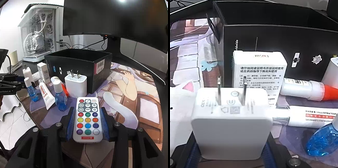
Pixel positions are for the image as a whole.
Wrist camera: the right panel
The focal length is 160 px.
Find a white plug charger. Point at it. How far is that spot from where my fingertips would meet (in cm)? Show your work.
Where the fingertips would meet: pixel (231, 131), depth: about 13.1 cm
White plug charger: pixel (231, 125), depth: about 8.4 cm
Forward = object depth - fingertip depth = 8.4 - 13.1 = -4.7 cm
Right of the fingertips: about 0.0 cm
Down from the fingertips: about -1.6 cm
Total distance = sqrt(forward^2 + right^2 + down^2) = sqrt((-4.7)^2 + 0.0^2 + (-1.6)^2) = 5.0 cm
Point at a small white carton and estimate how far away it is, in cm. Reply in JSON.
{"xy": [258, 74], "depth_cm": 12.1}
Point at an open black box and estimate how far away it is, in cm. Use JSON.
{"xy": [284, 42], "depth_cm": 14.5}
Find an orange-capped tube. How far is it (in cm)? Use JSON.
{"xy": [310, 88], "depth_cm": 15.4}
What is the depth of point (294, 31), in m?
0.139
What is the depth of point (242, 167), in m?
0.111
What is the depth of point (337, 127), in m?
0.091
